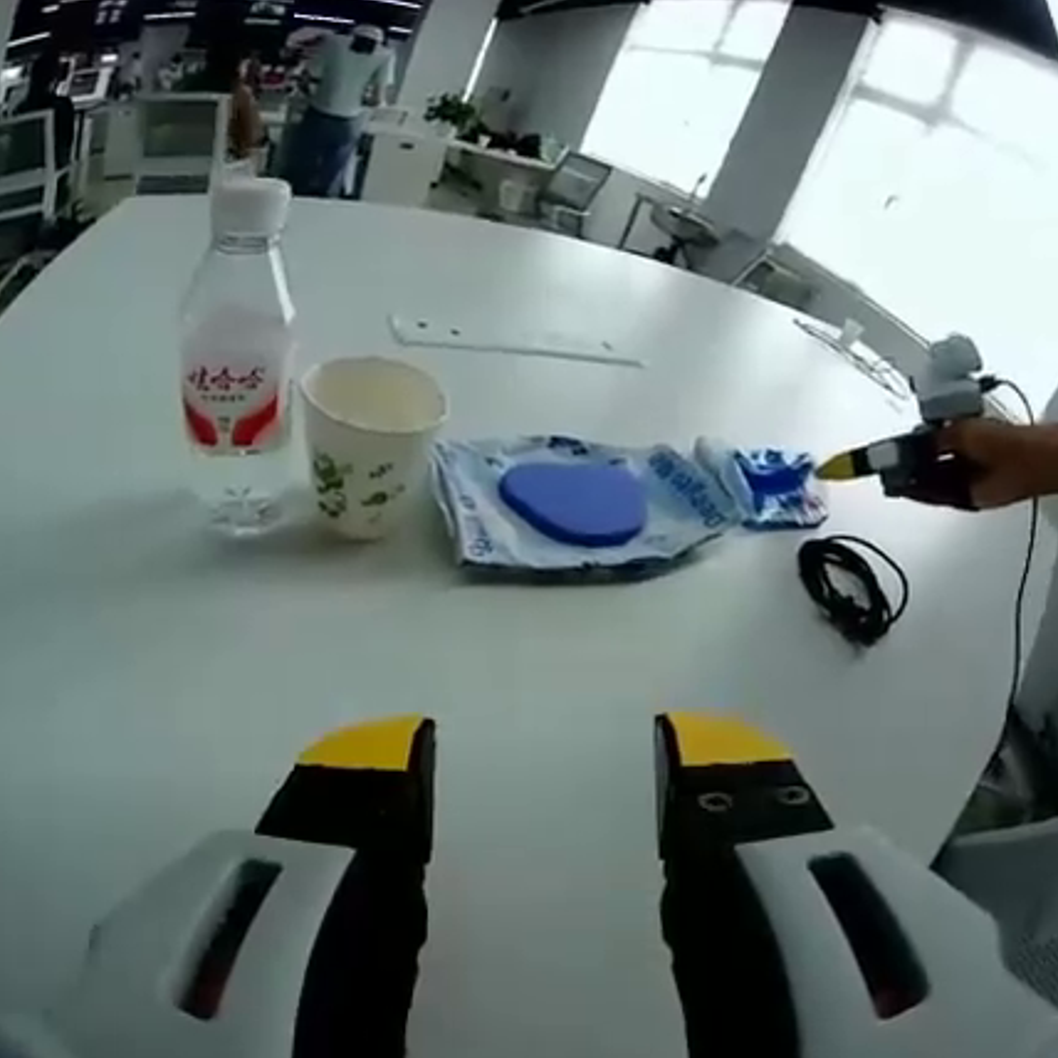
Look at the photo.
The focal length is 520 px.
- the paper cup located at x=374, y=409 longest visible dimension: 3.7 in
